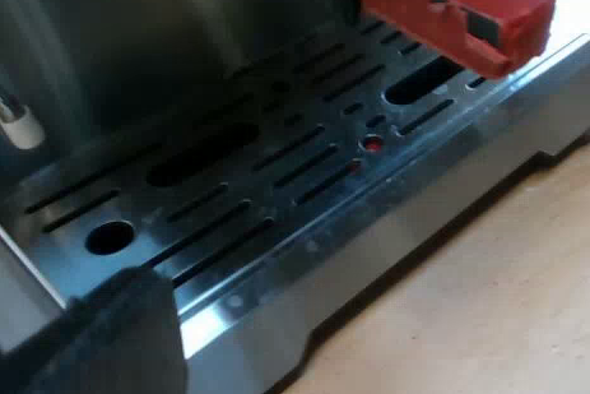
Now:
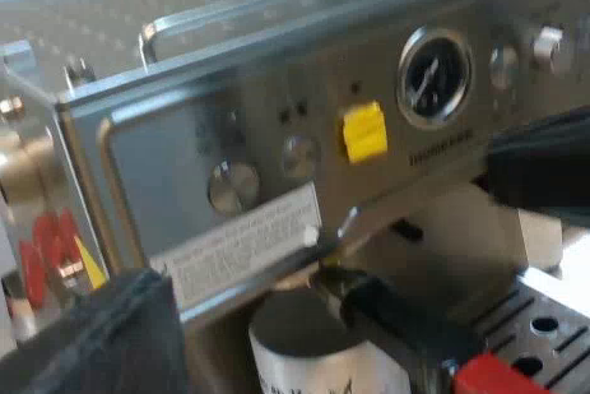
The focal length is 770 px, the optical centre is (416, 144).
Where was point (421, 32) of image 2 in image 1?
out of view
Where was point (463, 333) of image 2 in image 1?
out of view
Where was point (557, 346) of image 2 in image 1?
hidden
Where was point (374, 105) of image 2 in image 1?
out of view
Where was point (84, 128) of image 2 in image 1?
out of view
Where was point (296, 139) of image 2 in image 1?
out of view
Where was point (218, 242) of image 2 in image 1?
out of view
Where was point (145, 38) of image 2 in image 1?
out of view
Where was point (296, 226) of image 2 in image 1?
out of view
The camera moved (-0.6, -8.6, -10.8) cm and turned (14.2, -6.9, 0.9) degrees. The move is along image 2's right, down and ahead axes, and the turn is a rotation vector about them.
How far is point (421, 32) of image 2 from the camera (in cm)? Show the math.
Same point in image 1: out of view, so can't triangulate
Depth ≈ 32.9 cm
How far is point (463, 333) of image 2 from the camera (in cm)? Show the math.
Same point in image 1: out of view, so can't triangulate
Depth ≈ 31.2 cm
